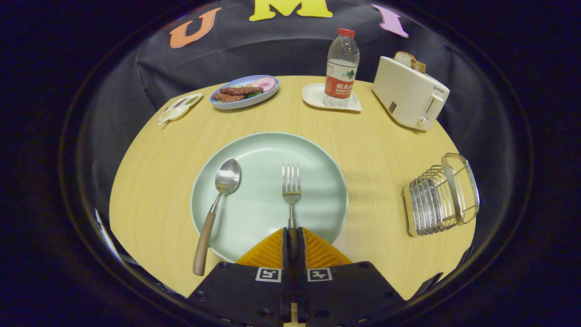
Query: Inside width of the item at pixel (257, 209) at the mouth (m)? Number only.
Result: 0.194
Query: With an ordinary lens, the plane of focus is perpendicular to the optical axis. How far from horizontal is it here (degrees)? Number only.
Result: 32
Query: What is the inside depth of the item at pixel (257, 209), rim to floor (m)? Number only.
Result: 0.022
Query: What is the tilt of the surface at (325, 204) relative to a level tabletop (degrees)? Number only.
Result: 14
